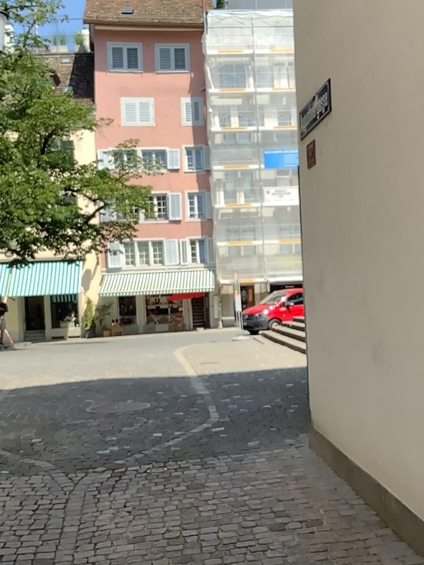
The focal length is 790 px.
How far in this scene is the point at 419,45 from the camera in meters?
3.42

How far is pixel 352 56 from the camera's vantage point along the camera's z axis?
4495 mm

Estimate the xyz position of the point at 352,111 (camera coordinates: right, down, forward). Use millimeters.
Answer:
(818, -991, 4543)

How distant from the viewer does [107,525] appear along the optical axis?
444 centimetres

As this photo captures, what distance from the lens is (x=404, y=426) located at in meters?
3.87

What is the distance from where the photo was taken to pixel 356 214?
4572 mm

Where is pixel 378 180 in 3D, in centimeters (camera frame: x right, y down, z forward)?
(88, -53, 411)

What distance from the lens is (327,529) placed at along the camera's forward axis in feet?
13.4

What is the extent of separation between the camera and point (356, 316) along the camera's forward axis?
467 cm

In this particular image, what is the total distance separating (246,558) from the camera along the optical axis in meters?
3.77

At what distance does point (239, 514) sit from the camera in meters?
4.44
